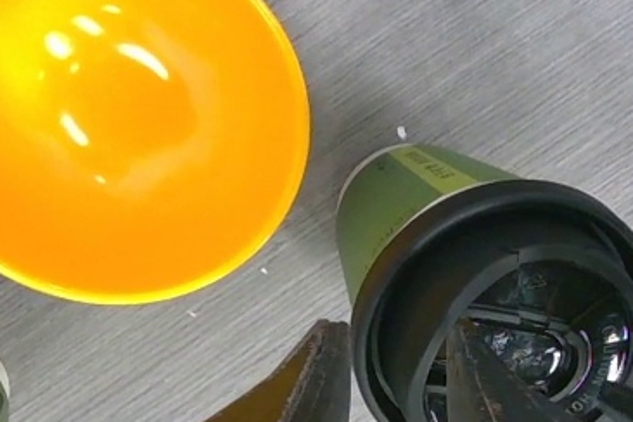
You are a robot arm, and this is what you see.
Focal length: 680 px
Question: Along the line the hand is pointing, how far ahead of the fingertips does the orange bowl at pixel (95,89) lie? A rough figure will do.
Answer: 10 centimetres.

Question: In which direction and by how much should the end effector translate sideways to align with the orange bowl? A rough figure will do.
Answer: Left by 10 centimetres.

